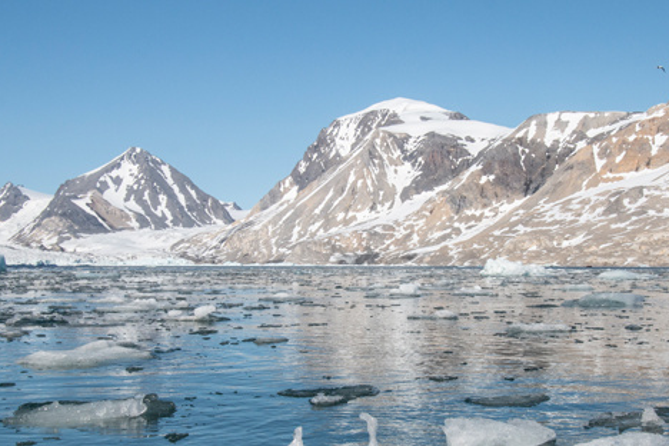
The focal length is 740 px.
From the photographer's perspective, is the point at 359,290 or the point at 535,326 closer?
the point at 535,326

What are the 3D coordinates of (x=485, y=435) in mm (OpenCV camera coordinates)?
(2543, 3582, 12208)

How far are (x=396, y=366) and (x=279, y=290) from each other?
49391 mm

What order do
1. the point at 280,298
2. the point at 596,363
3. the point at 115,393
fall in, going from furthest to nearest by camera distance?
1. the point at 280,298
2. the point at 596,363
3. the point at 115,393

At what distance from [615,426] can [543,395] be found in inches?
119

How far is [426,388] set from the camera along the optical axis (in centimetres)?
1827

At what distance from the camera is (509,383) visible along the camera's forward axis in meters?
18.8

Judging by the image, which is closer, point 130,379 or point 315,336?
point 130,379

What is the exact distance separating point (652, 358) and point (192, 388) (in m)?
14.4

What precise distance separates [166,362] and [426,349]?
8961 millimetres

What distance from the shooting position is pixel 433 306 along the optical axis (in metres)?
46.8

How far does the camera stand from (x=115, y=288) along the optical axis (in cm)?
7687

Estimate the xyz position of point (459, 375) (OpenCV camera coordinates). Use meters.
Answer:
(3.49, 4.25, 20.32)

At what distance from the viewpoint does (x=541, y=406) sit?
15.8 m

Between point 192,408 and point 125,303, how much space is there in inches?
1338

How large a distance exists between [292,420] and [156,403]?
9.51 feet

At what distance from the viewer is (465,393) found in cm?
1736

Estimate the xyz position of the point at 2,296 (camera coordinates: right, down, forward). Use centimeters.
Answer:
(-2569, 582, 5882)

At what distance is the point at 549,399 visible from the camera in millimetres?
16532

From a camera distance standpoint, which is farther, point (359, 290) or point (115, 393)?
point (359, 290)

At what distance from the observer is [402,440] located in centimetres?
1292

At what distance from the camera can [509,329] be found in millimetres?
31679

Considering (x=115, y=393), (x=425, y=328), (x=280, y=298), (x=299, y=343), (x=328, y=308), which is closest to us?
(x=115, y=393)
